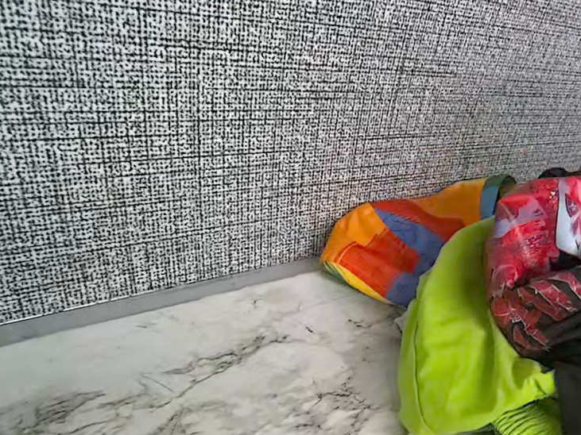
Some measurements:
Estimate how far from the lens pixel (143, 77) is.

approximately 0.465 meters

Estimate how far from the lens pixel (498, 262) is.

approximately 0.406 meters

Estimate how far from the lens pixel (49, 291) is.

approximately 0.512 meters

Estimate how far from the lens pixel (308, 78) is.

approximately 0.517 meters

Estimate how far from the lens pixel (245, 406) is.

approximately 0.439 meters

